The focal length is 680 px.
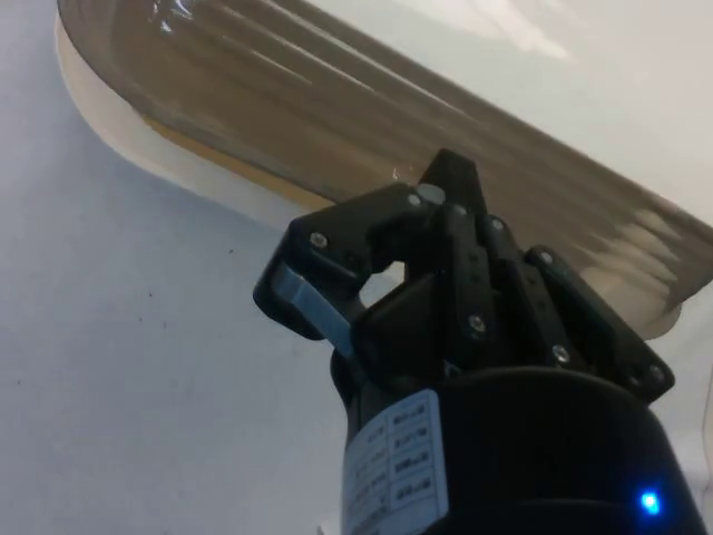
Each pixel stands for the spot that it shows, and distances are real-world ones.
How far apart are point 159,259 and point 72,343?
0.10 m

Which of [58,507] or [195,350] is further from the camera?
[58,507]

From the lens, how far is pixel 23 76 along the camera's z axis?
44.8 cm

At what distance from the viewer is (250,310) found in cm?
55.3

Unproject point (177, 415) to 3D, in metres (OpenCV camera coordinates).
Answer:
(-0.158, 0.118, 0.593)

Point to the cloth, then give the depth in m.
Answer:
(133,369), 0.565 m

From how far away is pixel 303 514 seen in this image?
2.196ft

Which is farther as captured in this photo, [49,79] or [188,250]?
[188,250]

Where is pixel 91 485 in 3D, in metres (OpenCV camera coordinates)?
(-0.241, 0.186, 0.618)

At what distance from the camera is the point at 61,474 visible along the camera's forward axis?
0.61 meters

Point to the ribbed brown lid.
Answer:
(369, 112)

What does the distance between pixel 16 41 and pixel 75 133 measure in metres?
0.07

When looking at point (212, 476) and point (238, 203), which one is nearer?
point (238, 203)

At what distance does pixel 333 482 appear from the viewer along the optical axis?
25.77 inches

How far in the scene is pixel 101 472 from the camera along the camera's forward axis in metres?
0.61

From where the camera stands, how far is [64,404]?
0.57 m

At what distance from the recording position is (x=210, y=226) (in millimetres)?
514

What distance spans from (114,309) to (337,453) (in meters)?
0.24

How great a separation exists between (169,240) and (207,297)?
0.06 metres
